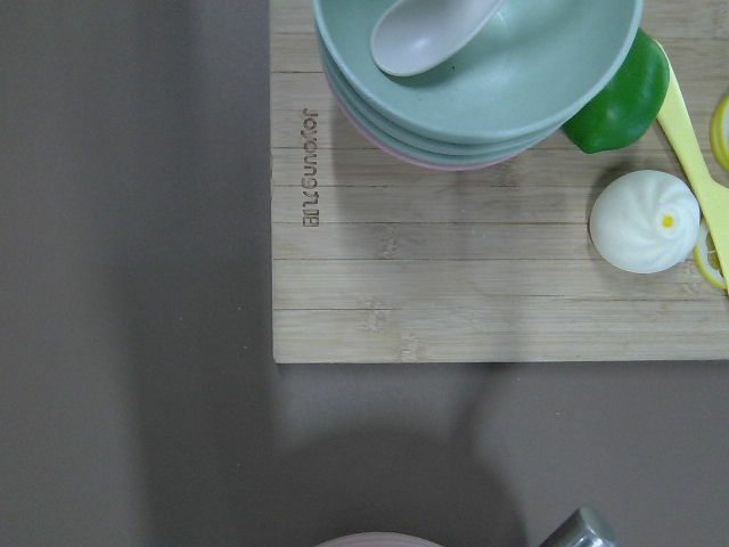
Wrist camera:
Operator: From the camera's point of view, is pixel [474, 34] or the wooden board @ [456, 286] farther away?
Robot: The wooden board @ [456, 286]
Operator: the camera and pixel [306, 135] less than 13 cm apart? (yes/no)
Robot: No
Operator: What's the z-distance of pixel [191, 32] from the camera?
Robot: Roughly 32.7 cm
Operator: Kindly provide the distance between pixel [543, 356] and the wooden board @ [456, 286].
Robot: Roughly 7.0 cm
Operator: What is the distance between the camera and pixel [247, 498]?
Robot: Roughly 34.3 cm
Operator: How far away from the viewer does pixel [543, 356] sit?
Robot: Roughly 32.7 cm
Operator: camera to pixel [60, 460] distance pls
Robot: Roughly 34.0 cm
